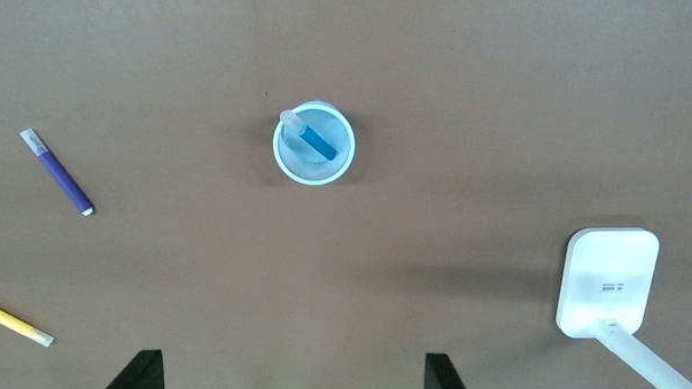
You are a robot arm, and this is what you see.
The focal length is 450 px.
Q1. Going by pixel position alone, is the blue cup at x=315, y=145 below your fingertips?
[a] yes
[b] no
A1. b

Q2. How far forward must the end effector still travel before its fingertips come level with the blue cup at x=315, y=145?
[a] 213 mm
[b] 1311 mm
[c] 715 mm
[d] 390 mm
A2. d

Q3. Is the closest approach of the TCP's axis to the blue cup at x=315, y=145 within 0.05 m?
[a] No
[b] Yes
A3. a

